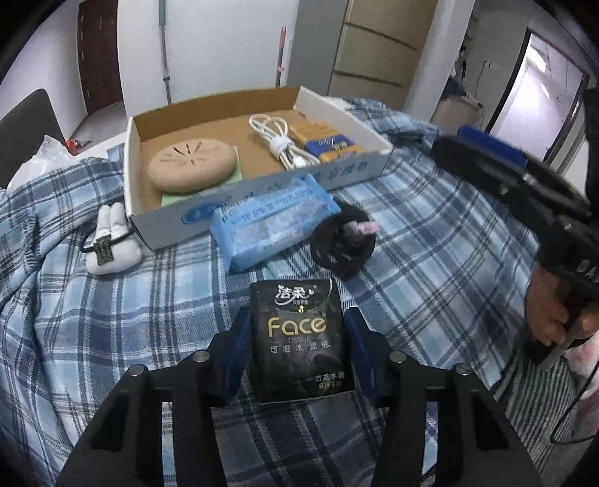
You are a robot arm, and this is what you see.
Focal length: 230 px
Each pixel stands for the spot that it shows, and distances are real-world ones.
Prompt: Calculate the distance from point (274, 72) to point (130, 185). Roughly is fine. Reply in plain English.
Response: distance from point (274, 72) to point (130, 185) is roughly 135 centimetres

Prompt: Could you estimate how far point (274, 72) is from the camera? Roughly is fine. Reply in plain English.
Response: Measured from the camera, point (274, 72) is 103 centimetres away.

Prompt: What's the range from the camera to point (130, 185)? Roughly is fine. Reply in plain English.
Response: Looking through the camera, point (130, 185) is about 12 centimetres away.

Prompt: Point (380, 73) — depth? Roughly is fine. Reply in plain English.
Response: The camera is separated from point (380, 73) by 80 centimetres.

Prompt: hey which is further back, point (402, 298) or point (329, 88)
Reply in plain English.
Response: In this photo, of point (402, 298) and point (329, 88), the more distant one is point (329, 88).

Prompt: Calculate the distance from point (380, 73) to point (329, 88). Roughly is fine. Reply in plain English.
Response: The actual distance between point (380, 73) and point (329, 88) is close to 29 centimetres.

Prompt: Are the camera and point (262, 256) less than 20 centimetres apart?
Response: yes

